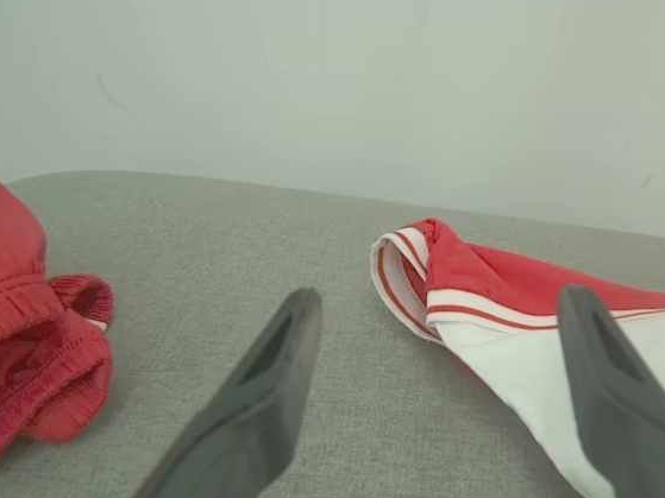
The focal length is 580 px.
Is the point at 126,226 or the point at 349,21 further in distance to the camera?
the point at 349,21

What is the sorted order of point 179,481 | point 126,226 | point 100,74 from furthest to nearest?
point 100,74
point 126,226
point 179,481

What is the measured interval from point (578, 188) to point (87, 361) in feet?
1.793

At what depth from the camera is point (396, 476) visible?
0.226 m

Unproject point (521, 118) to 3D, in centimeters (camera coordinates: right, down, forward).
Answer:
(20.3, -14.1, 60.5)

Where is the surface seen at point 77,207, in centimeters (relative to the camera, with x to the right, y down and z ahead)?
(-18.6, -3.0, 46.8)

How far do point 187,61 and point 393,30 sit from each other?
21.9 cm

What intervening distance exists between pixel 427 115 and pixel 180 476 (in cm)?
59.2

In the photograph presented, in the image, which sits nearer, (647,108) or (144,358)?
(144,358)

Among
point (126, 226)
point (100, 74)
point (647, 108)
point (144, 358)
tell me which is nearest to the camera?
point (144, 358)

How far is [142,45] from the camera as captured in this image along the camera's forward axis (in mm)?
653

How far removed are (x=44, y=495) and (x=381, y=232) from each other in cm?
26.0

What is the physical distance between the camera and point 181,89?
664 millimetres

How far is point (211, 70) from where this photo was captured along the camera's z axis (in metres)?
0.649

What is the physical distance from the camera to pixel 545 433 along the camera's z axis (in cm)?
21.1

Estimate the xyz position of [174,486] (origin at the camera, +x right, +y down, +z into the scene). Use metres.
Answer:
(-0.018, 0.028, 0.069)

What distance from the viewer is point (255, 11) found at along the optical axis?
0.616 m

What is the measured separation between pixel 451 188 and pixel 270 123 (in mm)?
211

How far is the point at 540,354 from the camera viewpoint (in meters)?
0.232

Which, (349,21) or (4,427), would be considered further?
(349,21)

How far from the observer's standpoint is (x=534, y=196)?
2.087 ft

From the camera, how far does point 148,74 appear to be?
2.180 feet

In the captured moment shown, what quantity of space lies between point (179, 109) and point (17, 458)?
493mm
